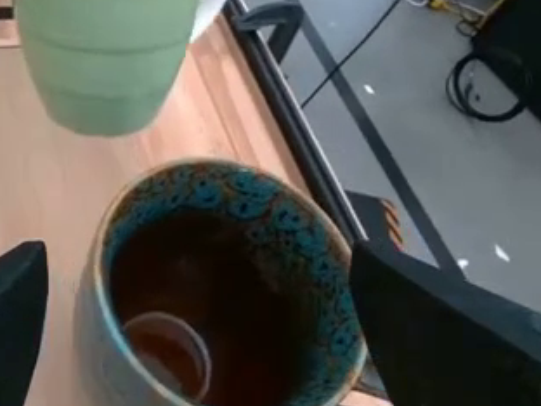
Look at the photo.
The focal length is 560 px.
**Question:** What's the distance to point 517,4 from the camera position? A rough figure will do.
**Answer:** Around 91 in

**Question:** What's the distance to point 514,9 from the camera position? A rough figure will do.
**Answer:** Around 91 in

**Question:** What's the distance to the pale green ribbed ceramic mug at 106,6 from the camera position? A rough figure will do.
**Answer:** Around 8 in

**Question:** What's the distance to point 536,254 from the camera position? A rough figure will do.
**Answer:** Around 80 in

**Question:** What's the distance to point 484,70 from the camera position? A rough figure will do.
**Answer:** Around 97 in

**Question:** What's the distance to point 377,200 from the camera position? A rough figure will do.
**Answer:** Around 74 in

